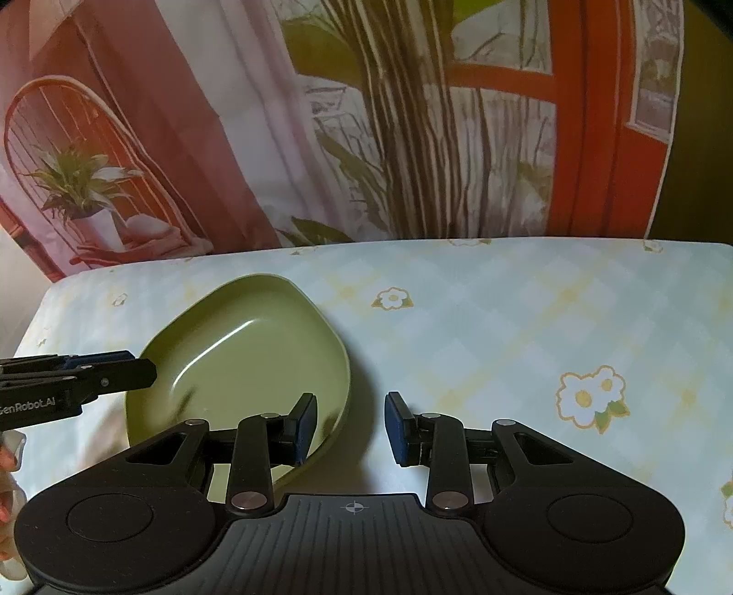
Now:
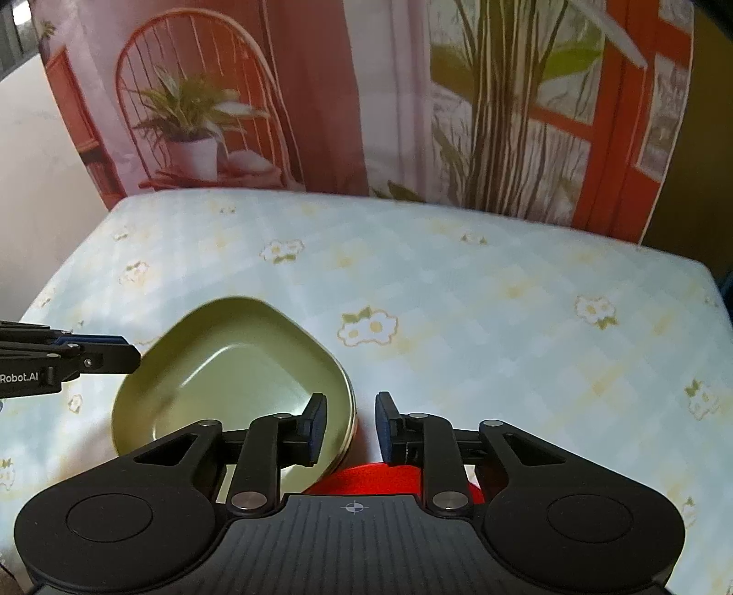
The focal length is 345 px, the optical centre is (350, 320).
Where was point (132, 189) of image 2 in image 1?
[66, 267]
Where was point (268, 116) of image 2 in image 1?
[142, 174]
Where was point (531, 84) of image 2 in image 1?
[439, 34]
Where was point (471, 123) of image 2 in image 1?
[367, 116]
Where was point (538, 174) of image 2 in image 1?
[485, 165]
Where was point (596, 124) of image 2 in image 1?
[557, 71]
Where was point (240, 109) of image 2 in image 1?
[114, 172]
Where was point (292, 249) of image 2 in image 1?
hidden
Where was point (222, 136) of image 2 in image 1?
[112, 204]
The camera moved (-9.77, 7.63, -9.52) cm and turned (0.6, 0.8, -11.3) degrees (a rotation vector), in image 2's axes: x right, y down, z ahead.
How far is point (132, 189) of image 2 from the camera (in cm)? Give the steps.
Match in image 1: (66, 267)
Lens distortion: too large to triangulate
Depth ≈ 68.4 cm
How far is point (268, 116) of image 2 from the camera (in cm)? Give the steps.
Match in image 1: (142, 174)
Lens distortion: too large to triangulate
Depth ≈ 42.5 cm
